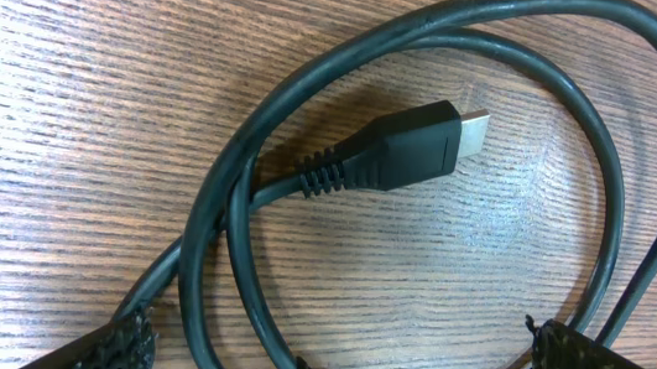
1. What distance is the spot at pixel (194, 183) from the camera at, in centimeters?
About 10.0 cm
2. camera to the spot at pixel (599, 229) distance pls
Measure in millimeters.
About 151 mm
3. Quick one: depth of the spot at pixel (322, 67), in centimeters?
About 9.3 cm
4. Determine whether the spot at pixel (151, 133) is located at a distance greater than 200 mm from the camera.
No
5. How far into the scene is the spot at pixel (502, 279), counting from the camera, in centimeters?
About 14.0 cm
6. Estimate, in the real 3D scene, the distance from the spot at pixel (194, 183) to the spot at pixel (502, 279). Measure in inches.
About 4.3 in
